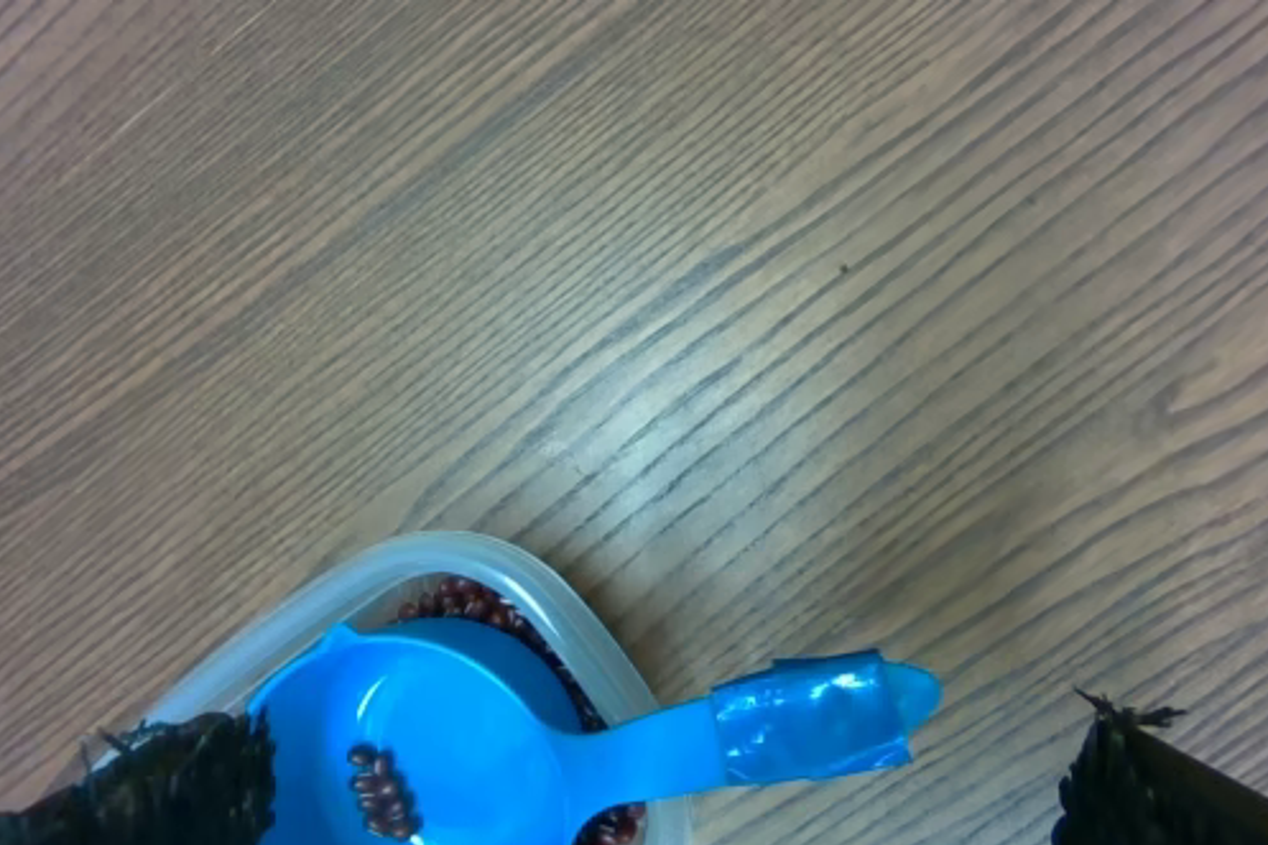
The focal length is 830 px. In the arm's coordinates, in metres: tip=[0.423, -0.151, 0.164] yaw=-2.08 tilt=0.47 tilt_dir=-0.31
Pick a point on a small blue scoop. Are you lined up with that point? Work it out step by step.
Small blue scoop: at (432, 690)
Spot straight below the gripper: (731, 582)
Offset right in the picture ≈ -0.082 m
Offset up in the picture ≈ -0.027 m
Picture right, in the arm's axes = (cos(yaw), sin(yaw)) = (cos(-2.08), sin(-2.08)) = (-0.487, -0.873)
Picture up, in the arm's axes = (-sin(yaw), cos(yaw)) = (0.873, -0.487)
Move = offset right × picture right + offset up × picture up = -0.082 × (-0.487, -0.873) + (-0.027) × (0.873, -0.487) = (0.016, 0.085) m
Goal = tip + move = (0.423, -0.151) + (0.016, 0.085) = (0.439, -0.066) m
Length of the move = √(0.016² + 0.085²) = 0.086 m
Lined up (within 0.02 m)? 0.086 ≥ 0.02, so no
